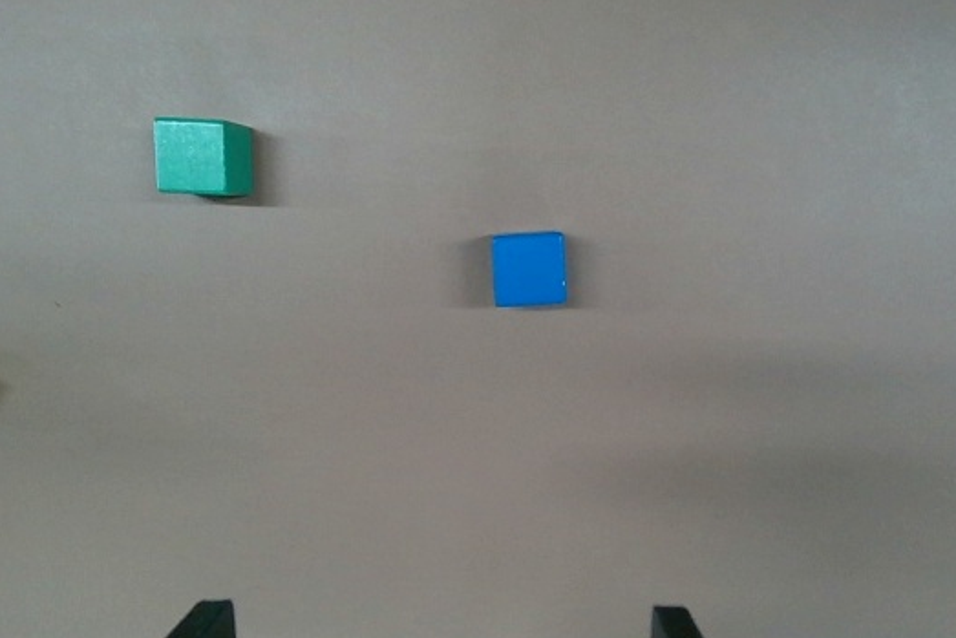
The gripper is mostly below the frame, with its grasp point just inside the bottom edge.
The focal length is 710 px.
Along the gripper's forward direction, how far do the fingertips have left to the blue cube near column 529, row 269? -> Estimated 337 millimetres.
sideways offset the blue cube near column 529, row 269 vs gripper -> My estimate is 35 millimetres to the right.
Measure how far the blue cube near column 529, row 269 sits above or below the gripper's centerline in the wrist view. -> A correction of 87 millimetres up.
